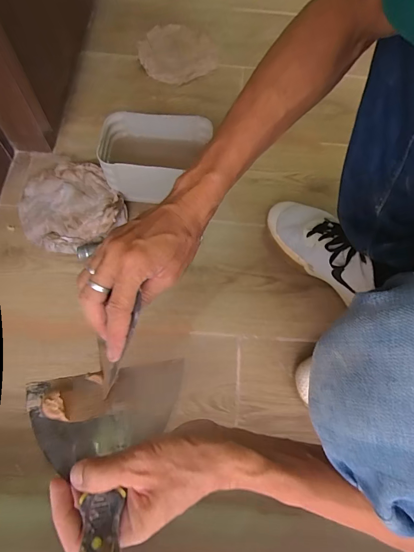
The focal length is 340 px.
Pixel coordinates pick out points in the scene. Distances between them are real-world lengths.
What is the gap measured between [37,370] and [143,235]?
337mm

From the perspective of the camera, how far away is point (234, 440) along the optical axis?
0.262 metres

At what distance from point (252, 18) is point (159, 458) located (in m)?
0.967

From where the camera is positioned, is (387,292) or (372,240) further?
(372,240)

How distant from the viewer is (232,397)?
1.637ft

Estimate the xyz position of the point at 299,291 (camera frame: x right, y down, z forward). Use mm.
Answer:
(154, 26, 562)

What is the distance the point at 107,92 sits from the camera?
0.717m

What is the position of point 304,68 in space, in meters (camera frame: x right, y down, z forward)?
(0.088, -0.186, 0.303)

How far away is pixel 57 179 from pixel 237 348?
1.357 feet

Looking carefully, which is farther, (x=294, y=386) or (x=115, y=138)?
(x=115, y=138)

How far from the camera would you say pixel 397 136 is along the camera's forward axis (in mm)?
383

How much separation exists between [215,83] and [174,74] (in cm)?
9.0

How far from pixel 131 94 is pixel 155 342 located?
531 millimetres

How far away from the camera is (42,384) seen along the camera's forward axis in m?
0.312

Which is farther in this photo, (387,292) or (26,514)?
(26,514)

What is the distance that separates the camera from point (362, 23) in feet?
0.965

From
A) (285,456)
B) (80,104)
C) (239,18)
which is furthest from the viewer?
(239,18)

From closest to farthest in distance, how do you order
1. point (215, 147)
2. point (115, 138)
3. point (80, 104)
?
point (215, 147) → point (115, 138) → point (80, 104)

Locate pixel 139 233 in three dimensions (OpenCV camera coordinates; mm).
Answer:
(-59, -37, 294)

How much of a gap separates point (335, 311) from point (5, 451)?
1.730ft

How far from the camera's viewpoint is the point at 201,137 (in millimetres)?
586

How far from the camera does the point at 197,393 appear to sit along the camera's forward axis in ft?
1.641

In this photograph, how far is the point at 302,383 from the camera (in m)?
0.473
